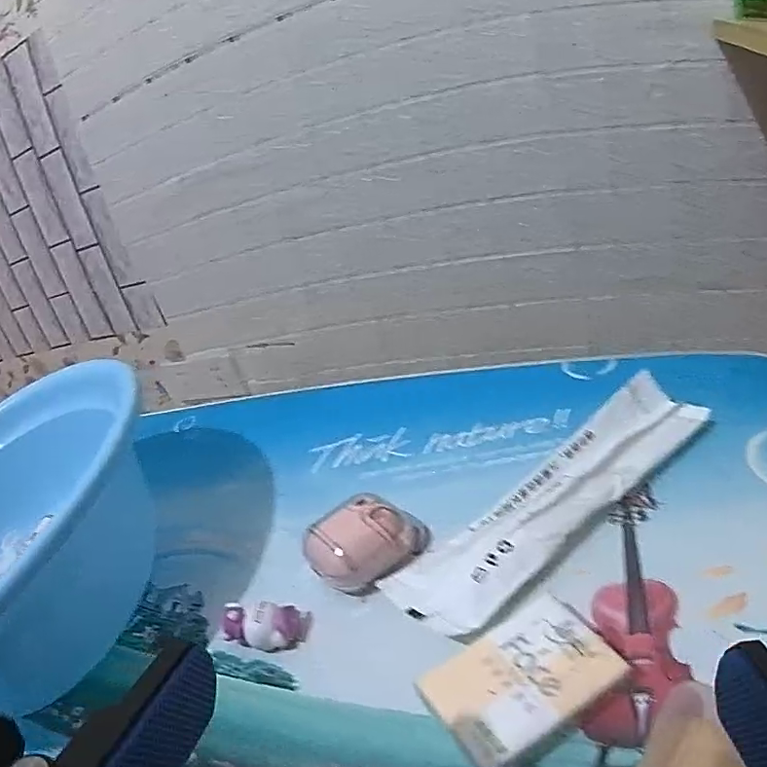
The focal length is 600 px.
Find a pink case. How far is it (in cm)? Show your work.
Location: (360, 546)
Edges: (316, 575), (405, 512)
Size in pixels = √((405 − 316)² + (575 − 512)²) = 109 px
Real size ≈ 5.0 cm
Depth = focal length × real size ÷ size in pixels = 600 × 5.0 ÷ 109 = 27.5 cm
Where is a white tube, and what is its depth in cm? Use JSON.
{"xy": [561, 502], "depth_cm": 26.6}
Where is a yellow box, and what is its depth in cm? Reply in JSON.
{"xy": [522, 692], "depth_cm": 19.1}
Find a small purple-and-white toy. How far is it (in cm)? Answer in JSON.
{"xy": [266, 626], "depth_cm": 24.4}
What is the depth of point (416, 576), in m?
0.258
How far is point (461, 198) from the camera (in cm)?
70.3
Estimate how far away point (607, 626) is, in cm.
22.9
